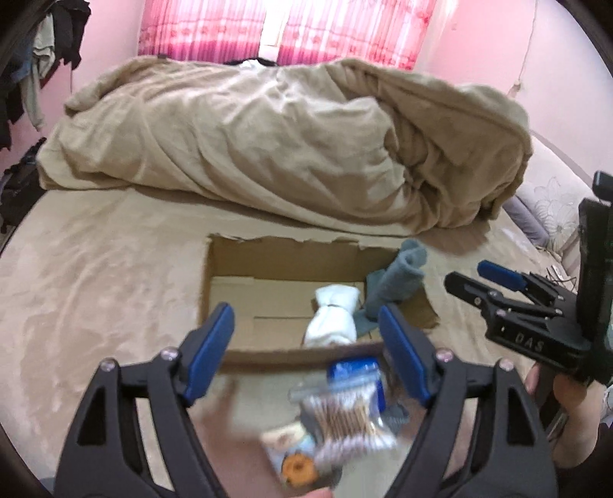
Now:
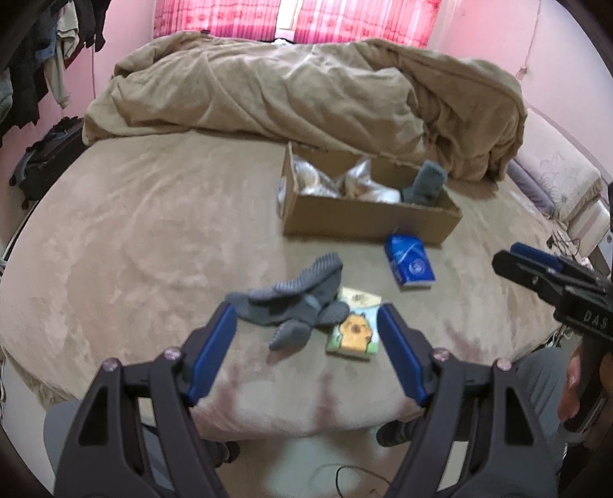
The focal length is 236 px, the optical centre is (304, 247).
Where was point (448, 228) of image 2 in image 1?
hidden
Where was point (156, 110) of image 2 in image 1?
[94, 164]
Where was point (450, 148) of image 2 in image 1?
[437, 196]
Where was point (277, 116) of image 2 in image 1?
[215, 174]
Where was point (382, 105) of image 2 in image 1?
[349, 155]
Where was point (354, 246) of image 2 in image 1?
[287, 376]
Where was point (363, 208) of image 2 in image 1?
[290, 352]
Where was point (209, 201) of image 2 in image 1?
[127, 306]
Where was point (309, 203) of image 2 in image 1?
hidden
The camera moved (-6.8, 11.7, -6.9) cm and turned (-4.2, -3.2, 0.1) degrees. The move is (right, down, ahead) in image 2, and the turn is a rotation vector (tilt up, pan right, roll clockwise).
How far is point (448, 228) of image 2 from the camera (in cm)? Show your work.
Same point in image 1: hidden, so can't triangulate
Depth by eye ≈ 30.2 cm
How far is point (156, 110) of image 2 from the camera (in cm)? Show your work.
Same point in image 1: (94, 164)
Lens distortion: too large to triangulate
Depth by eye ≈ 37.6 cm
